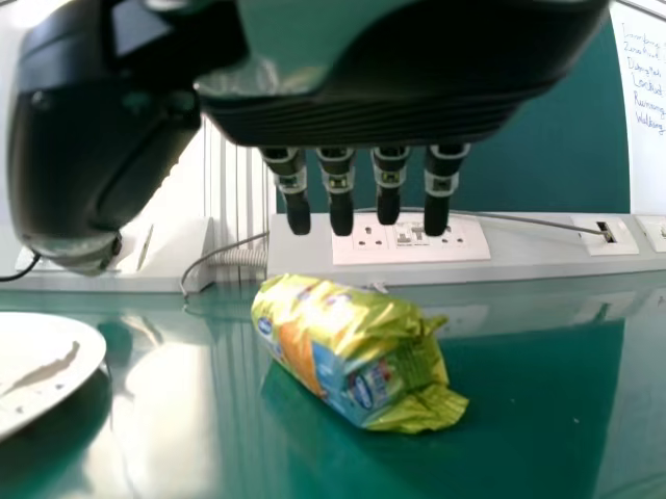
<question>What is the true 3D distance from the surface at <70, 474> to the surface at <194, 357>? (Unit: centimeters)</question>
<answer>13.7cm</answer>
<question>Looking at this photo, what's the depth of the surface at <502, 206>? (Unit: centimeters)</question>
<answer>58.7cm</answer>
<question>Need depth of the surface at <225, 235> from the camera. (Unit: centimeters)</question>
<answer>57.0cm</answer>
